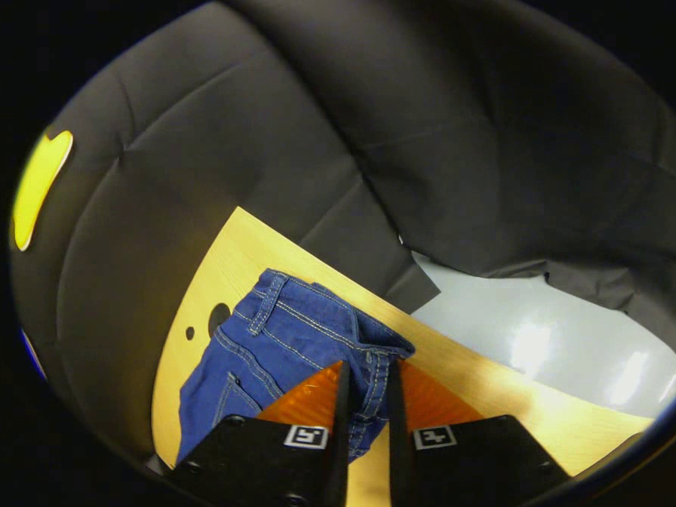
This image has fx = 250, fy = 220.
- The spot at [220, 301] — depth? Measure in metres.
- about 0.266 m
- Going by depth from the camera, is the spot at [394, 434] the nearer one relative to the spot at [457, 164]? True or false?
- true
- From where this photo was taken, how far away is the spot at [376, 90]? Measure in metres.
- about 0.276 m
